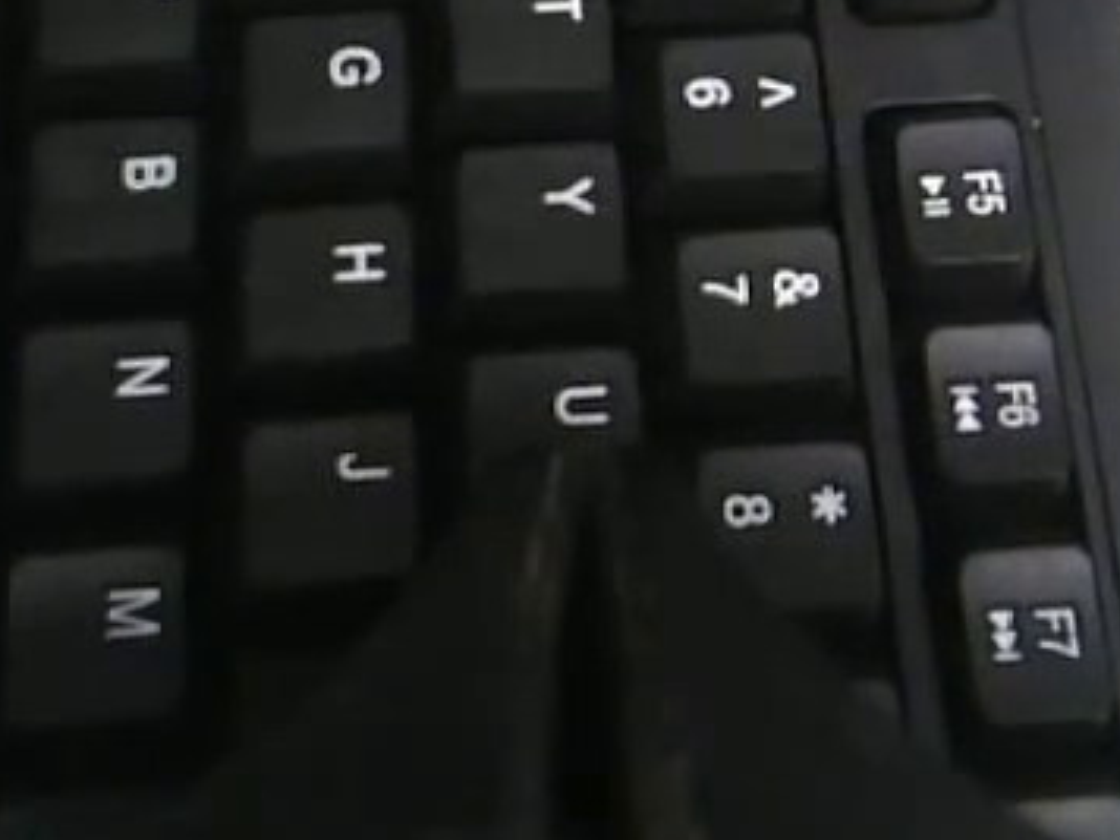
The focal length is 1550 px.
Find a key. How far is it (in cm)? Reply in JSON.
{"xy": [105, 394], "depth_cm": 13.2}
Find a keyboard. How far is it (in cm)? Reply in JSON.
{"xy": [316, 17], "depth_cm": 14.4}
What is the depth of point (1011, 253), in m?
0.136
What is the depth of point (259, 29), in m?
0.142
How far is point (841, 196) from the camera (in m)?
0.139
